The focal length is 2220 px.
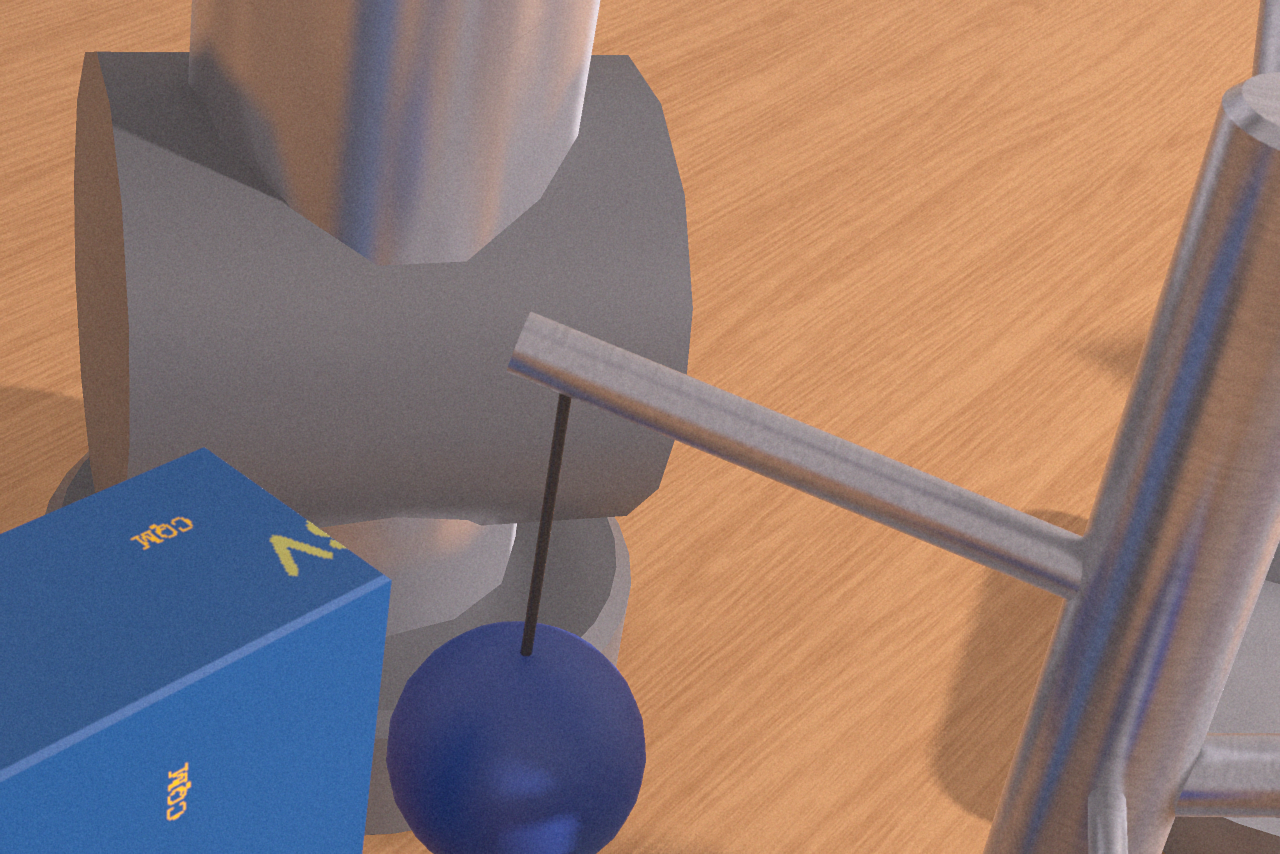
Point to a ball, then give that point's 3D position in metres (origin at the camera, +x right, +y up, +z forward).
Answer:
(516, 745), at (-0.019, -0.050, 0.345)

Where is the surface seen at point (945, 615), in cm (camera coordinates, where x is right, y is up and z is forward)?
(7.8, -4.8, 56.9)

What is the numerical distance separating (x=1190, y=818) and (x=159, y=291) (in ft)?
0.84

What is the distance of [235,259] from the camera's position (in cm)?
41.1

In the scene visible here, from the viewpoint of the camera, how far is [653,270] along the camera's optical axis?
1.438 feet

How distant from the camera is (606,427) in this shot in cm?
44.5

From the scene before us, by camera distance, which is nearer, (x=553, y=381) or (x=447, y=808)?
(x=553, y=381)

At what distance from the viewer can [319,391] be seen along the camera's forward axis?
421mm

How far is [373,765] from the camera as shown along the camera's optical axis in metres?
0.46

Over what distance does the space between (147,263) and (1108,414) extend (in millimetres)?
348

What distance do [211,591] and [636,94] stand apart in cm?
20.0

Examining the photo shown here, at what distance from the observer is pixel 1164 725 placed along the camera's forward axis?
32.3 centimetres

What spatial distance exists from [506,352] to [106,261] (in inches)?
3.19

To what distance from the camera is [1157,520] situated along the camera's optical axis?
0.31 m

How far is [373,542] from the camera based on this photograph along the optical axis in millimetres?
459

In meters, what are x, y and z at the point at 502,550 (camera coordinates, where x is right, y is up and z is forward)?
(-0.030, -0.027, 0.489)

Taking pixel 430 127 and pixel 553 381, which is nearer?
pixel 553 381

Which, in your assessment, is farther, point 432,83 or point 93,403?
point 93,403
